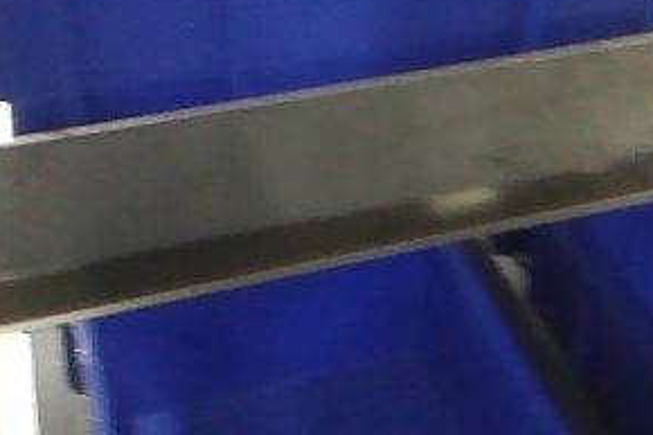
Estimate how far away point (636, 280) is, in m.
0.911
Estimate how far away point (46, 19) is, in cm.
42.2
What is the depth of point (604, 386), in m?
0.991
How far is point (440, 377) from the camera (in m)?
1.022
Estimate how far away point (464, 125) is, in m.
0.502
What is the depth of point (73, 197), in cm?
45.0
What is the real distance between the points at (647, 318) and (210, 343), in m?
0.373
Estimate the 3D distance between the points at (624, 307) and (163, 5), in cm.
58.2
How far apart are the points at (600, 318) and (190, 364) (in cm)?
36.1
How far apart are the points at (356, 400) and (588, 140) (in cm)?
56.3
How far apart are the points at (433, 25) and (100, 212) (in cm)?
16.3
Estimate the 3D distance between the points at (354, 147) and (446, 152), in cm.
4.7
